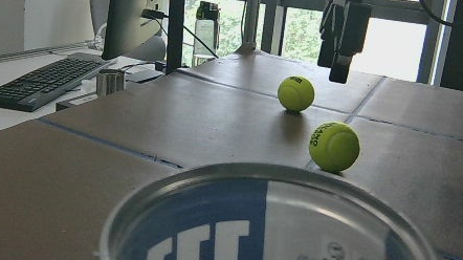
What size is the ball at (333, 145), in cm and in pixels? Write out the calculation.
Physical size ≈ 6.4 cm
Edge pixels: (316, 128), (352, 164)
Size in pixels = √((352 − 316)² + (164 − 128)²) = 51 px
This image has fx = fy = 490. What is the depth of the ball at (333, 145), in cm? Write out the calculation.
Distance = focal length × physical size / size in pixels = 490 × 6.4 / 51 = 61.5 cm
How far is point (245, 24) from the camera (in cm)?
138.5
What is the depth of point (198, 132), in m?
0.76
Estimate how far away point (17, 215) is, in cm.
48.8
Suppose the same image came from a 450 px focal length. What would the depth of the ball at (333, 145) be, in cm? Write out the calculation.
Distance = focal length × physical size / size in pixels = 450 × 6.4 / 51 = 56.5 cm
